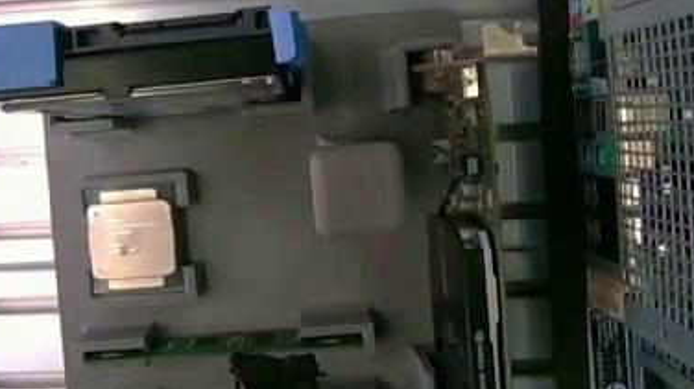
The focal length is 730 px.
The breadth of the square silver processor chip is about 43mm.
